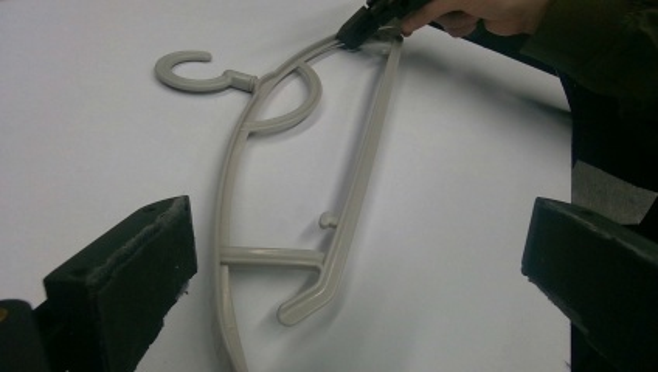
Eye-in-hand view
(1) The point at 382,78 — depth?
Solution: roughly 34.1 cm
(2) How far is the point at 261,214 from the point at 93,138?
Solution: roughly 12.3 cm
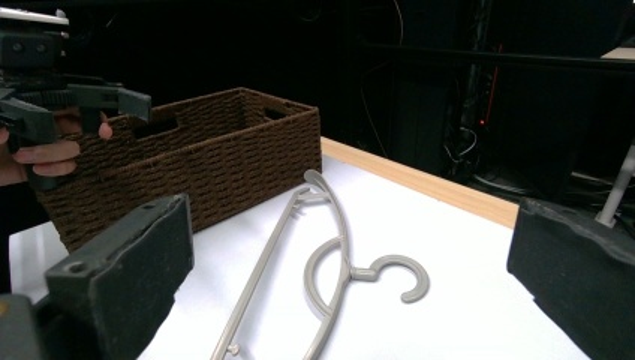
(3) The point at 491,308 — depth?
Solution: roughly 31.3 cm
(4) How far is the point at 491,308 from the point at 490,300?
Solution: roughly 0.9 cm
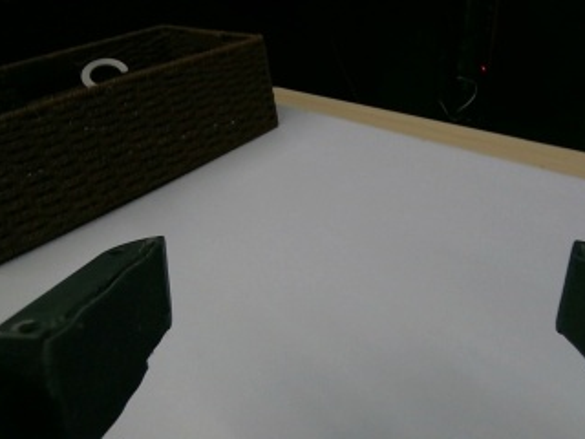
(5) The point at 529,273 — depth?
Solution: roughly 27.4 cm
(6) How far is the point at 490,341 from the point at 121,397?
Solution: roughly 23.0 cm
